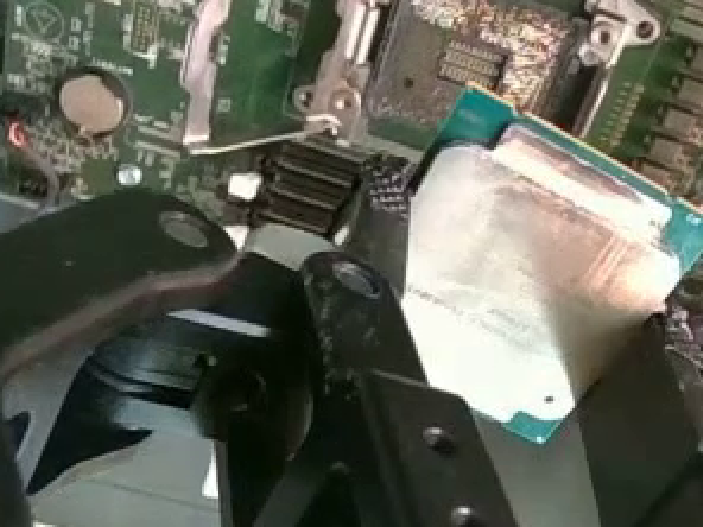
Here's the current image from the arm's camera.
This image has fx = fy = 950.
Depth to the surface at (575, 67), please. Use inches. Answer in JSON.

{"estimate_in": 11.7}

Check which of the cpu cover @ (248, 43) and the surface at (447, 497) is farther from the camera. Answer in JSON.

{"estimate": "cpu cover @ (248, 43)"}

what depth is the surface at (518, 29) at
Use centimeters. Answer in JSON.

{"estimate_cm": 29.3}

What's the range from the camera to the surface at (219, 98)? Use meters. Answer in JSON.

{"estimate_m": 0.319}

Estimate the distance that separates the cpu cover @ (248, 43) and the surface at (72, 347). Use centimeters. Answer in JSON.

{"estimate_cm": 23.5}

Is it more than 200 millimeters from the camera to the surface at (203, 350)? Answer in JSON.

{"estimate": false}

